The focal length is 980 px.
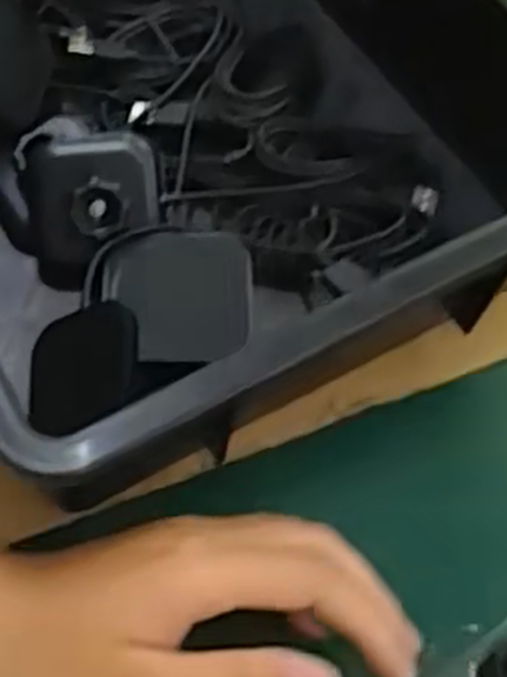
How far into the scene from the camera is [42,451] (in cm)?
29.8

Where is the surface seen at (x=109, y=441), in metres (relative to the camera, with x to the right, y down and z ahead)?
(-0.045, 0.032, 0.302)

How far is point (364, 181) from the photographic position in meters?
0.446

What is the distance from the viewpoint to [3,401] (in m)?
0.303

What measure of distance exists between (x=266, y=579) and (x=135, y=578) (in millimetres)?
40

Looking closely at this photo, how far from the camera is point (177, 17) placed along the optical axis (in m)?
0.487

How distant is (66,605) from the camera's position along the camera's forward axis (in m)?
0.306

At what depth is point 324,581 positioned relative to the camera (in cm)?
31.1

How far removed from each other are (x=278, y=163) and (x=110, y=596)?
21.1 cm

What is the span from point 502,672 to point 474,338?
0.145 m

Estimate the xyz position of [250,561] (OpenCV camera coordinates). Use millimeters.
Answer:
(-2, 69, 309)

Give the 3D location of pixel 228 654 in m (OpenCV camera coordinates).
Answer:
(-0.009, 0.096, 0.306)

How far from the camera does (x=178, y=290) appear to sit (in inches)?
16.62

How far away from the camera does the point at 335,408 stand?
414 millimetres

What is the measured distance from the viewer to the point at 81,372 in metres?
0.384
